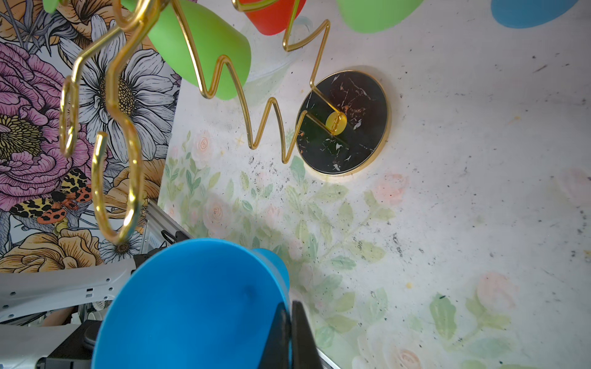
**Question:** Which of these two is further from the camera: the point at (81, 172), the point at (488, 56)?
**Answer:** the point at (81, 172)

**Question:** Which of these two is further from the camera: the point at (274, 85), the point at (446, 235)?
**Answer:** the point at (274, 85)

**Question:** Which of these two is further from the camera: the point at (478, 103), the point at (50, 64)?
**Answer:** the point at (50, 64)

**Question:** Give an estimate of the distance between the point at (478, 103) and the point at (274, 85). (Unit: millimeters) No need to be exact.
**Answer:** 333 mm

